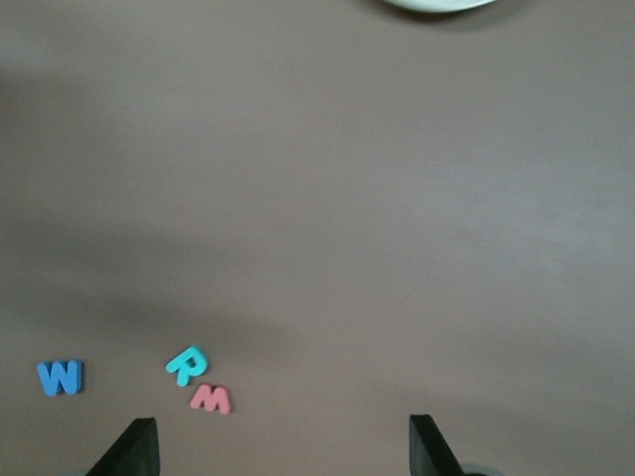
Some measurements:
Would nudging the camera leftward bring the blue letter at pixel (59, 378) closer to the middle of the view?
Yes
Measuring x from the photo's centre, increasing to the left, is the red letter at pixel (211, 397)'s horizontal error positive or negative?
Positive
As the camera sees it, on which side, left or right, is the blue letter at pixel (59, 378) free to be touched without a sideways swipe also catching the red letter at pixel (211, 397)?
Left
